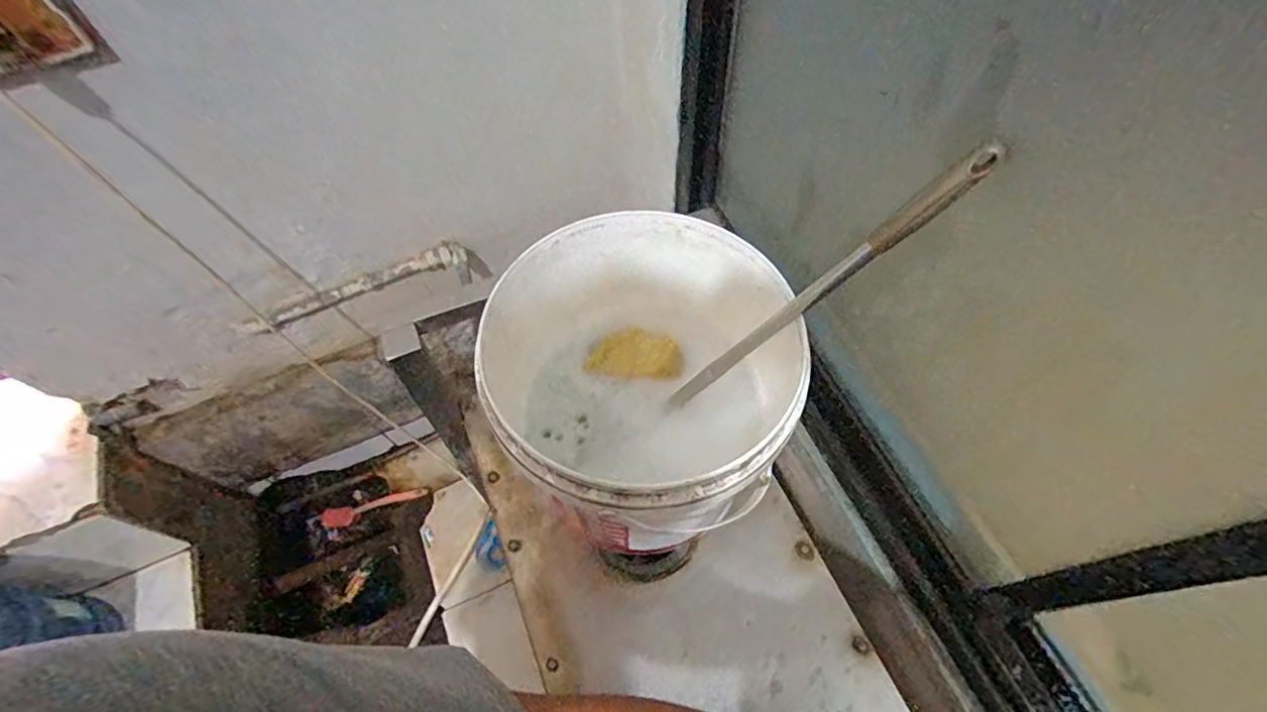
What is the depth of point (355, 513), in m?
1.51
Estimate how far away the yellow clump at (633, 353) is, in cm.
70.3
